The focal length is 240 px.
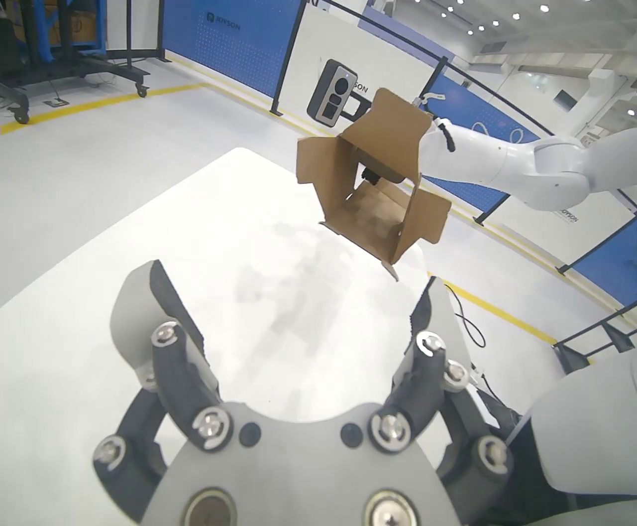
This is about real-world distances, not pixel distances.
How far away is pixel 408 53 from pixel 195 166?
2320mm

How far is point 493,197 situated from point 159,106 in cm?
370.5

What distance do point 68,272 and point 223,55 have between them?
338.5cm

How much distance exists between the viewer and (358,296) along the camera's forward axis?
1.491 ft

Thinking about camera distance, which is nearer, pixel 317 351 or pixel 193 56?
pixel 317 351

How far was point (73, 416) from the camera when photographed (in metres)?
0.194

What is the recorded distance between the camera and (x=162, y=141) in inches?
63.55

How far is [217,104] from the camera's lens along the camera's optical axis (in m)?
2.381

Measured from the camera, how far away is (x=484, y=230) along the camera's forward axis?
2912mm

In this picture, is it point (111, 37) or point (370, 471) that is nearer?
point (370, 471)

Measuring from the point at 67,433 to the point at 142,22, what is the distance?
3.759 meters

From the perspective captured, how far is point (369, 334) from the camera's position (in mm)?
402

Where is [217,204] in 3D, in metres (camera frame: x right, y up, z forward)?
(-0.167, 0.121, 0.458)

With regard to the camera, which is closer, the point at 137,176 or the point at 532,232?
the point at 137,176

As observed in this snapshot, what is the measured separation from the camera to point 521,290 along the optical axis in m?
2.198

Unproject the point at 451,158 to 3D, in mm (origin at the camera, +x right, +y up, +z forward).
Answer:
(225, 167, 355)

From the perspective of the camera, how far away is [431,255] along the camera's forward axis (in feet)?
6.662

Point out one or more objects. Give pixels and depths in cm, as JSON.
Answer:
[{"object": "carton", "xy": [373, 199], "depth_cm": 29.0}]
